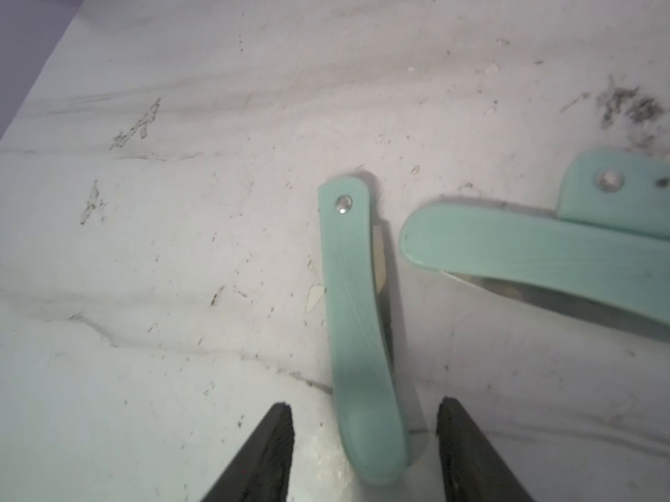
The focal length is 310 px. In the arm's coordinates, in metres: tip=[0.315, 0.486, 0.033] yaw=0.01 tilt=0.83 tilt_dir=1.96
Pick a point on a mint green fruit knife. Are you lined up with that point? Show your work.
Mint green fruit knife: at (365, 402)
Going straight down, the gripper lands at: (365, 419)
Error right in the picture ≈ 0.000 m
Error up in the picture ≈ 0.004 m
Picture right, in the arm's axes = (cos(yaw), sin(yaw)) = (cos(0.01), sin(0.01)) = (1.000, 0.010)
Picture up, in the arm's axes = (-sin(yaw), cos(yaw)) = (-0.010, 1.000)
Move = error right * picture right + error up * picture up = 0.000 * (1.000, 0.010) + 0.004 * (-0.010, 1.000) = (0.000, 0.004) m
Goal = tip + move = (0.315, 0.486) + (0.000, 0.004) = (0.315, 0.490) m
Distance to move = sqrt(0.000^2 + 0.004^2) = 0.004 m
Lined up (within 0.02 m)? 0.004 < 0.02, so yes
